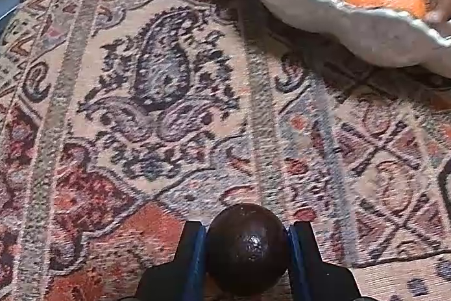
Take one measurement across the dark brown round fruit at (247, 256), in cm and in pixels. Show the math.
Real span ≈ 2.8 cm
Endpoints: (247, 203), (247, 296)
Apparent span = 296 - 203 = 93 px
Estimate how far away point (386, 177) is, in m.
0.18
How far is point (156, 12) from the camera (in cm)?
23.8
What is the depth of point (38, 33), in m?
0.22
